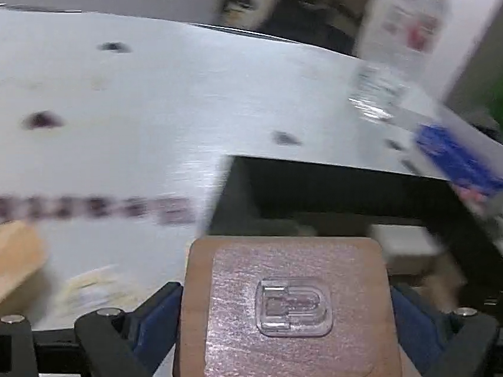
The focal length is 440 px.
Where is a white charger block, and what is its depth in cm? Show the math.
Location: (411, 251)
Endpoints: (405, 224), (405, 274)
Size in the image = 274 − 224 = 50 px
Physical size ≈ 3.9 cm
Distance = focal length × physical size / size in the image = 440 × 3.9 / 50 = 34.3 cm
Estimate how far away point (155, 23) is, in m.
0.53
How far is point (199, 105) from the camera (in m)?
0.42
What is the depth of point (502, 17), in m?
1.55
